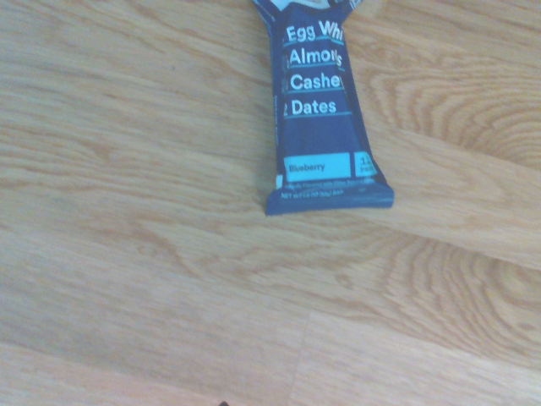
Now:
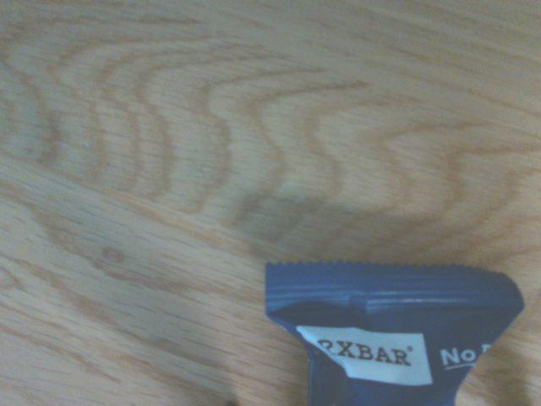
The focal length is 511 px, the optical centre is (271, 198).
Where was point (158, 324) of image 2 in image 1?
[185, 22]
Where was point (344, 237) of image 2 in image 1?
out of view
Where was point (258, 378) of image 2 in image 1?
[243, 52]
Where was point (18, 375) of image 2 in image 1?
[105, 51]
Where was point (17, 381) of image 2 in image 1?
[105, 55]
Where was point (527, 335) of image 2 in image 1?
[388, 26]
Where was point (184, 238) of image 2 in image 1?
out of view
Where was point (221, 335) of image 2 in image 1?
[221, 28]
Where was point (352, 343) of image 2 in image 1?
out of view
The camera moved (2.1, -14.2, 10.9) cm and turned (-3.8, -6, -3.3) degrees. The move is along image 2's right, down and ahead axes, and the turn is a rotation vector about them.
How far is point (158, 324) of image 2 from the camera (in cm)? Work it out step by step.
Match in image 1: (185, 22)
Lens distortion: small
With the camera's turn undone = (185, 22) rotated by (3.8, 6, 3.3) degrees = (249, -18)
Disparity in y = -18 - 324 = -342 px
Pixels from centre = -18 - 198 = -216 px
Depth = (focal length · move down - pixels from centre · move ahead) / disparity = (511 · (-14.2) - (-216) · 10.9) / (-342) = (-7256.2 - (-2354.4)) / (-342) = -4901.8 / (-342) = 14.3 cm
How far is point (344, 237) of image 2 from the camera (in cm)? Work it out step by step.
Match in image 1: out of view, so can't triangulate
Estimated depth ≈ 14.6 cm
